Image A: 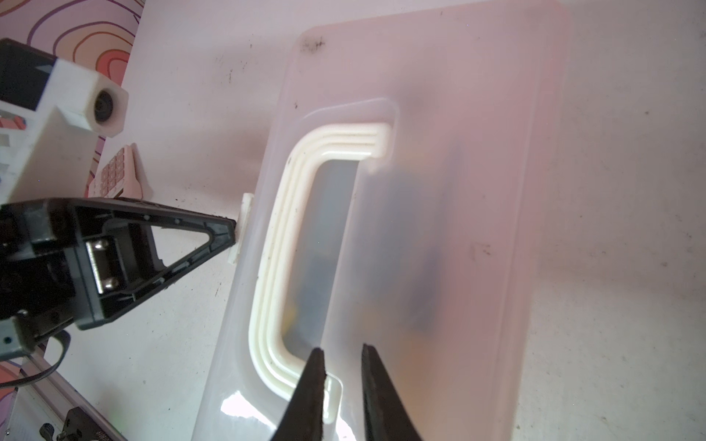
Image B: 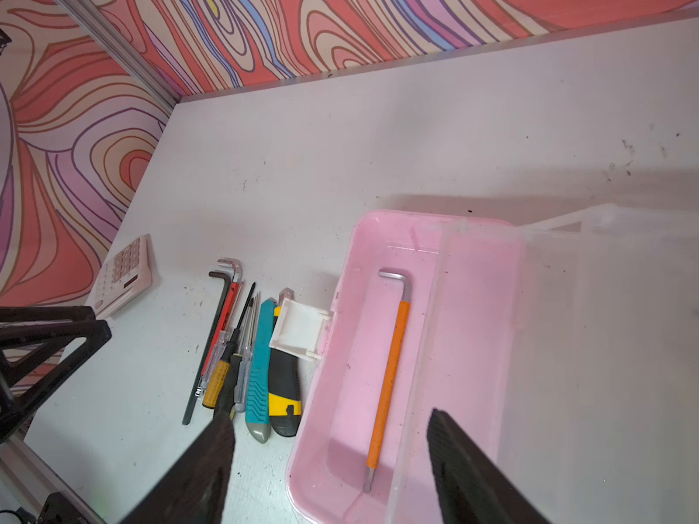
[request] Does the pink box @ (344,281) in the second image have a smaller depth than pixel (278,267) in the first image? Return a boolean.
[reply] False
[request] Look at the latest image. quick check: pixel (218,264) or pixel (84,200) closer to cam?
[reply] Pixel (218,264)
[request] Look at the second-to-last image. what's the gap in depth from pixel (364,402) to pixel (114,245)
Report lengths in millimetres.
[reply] Roughly 62 mm
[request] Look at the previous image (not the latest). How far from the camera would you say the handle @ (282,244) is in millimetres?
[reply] Roughly 131 mm
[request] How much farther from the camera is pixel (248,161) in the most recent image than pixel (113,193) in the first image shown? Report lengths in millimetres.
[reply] 121 mm
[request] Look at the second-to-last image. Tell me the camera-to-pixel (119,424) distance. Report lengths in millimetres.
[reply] Roughly 344 mm
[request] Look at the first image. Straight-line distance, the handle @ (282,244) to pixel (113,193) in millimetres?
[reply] Roughly 432 mm
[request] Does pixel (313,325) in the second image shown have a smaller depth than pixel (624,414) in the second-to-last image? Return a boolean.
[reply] False
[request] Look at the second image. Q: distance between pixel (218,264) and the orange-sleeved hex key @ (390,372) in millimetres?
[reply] Roughly 304 mm
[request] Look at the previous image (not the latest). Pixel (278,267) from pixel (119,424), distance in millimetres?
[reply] Roughly 426 mm
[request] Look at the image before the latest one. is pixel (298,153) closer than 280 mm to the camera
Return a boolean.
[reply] True
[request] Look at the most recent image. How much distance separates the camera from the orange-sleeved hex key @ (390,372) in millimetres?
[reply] Roughly 319 mm
